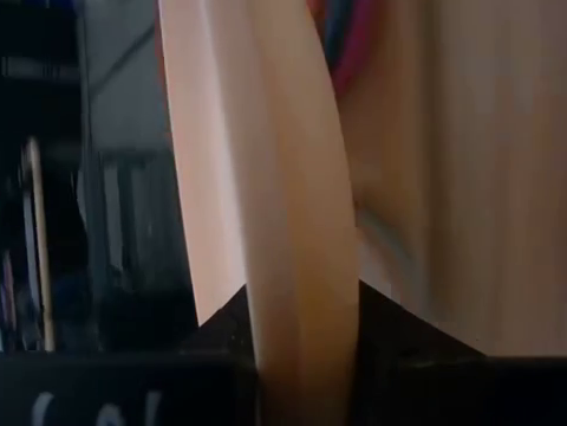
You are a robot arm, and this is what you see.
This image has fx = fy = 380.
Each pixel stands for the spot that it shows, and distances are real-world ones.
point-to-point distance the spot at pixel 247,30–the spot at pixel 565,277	193 mm
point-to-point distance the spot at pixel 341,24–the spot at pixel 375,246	120 mm
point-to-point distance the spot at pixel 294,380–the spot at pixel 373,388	14 mm
